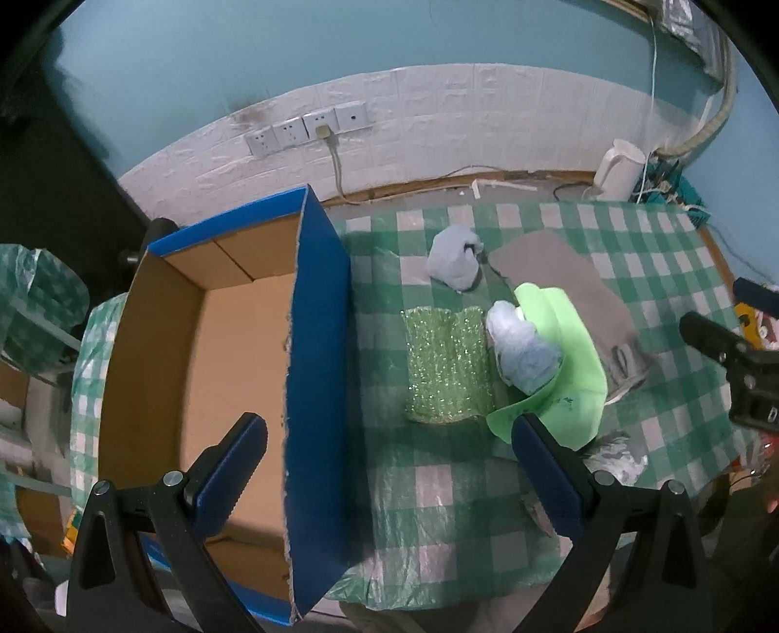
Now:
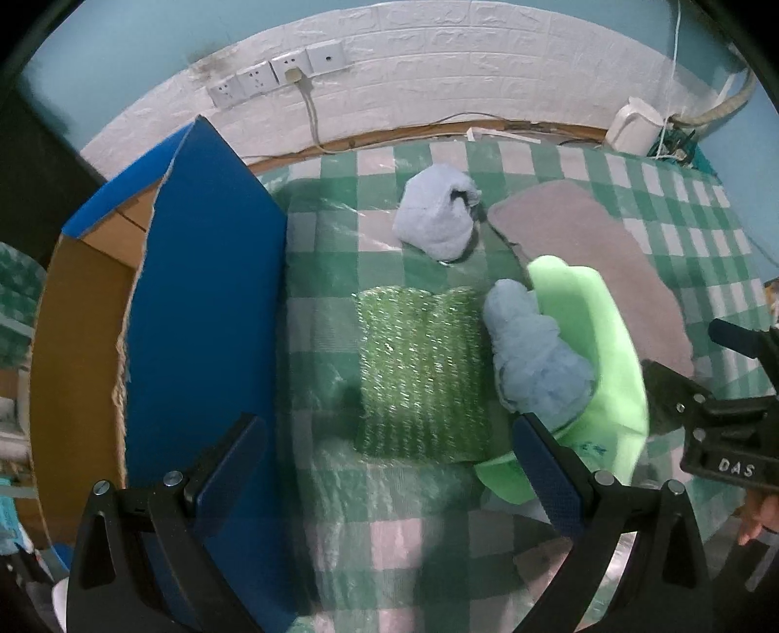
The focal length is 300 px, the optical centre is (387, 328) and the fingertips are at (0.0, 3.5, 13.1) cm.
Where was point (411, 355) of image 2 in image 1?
[441, 349]
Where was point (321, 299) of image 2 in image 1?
[380, 314]
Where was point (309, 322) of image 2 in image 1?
[373, 329]
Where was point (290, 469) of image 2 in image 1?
[359, 428]
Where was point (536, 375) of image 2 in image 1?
[521, 354]
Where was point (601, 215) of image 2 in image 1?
[569, 253]
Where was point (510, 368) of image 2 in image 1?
[504, 352]
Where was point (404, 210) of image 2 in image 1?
[432, 256]
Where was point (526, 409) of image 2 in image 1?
[516, 379]
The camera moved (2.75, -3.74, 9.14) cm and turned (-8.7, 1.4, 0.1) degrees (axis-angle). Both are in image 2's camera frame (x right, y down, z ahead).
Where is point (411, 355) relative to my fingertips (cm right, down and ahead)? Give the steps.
In image 1: (441, 349)
Lens distortion: small
With the camera's turn undone = (441, 349) rotated by (8.7, -1.4, -0.1) degrees = (433, 303)
Shift in y = 303 - 355 = -52 px
Pixels from centre = 303 - 328 = -25 px
Depth = (focal length * move down - pixels from centre * move ahead) / shift = (300 * (-3.74) - (-25) * 9.14) / (-52) = (-1122 - (-228.5)) / (-52) = -893.5 / (-52) = 17.2 cm
Right of the camera = (x - centre x) * depth / focal length = (411 - 387) * 17.2 / 300 = 1.4 cm
Down from the camera = (y - centre y) * depth / focal length = (355 - 328) * 17.2 / 300 = 1.5 cm
From the fingertips = (right, down, depth) - fingertips = (1.4, 1.5, 17.2) - (0.0, 3.5, 13.1) = (1.4, -2.0, 4.1) cm
Between the fingers? no
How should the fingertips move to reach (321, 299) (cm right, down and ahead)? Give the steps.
In image 1: (380, 314)
Lens distortion: small
With the camera's turn undone = (380, 314) rotated by (8.7, -1.4, -0.1) degrees = (372, 268)
Shift in x = 372 - 321 = 51 px
Pixels from centre = 372 - 387 = -15 px
Depth = (focal length * move right - pixels from centre * move ahead) / shift = (300 * 2.75 - (-15) * 9.14) / 51 = (825 - (-137.1)) / 51 = 962.1 / 51 = 18.9 cm
Right of the camera: about -4.3 cm
Down from the camera: about -1.9 cm
From the fingertips = (right, down, depth) - fingertips = (-4.3, -1.9, 18.9) - (0.0, 3.5, 13.1) = (-4.3, -5.4, 5.8) cm
Between the fingers? no
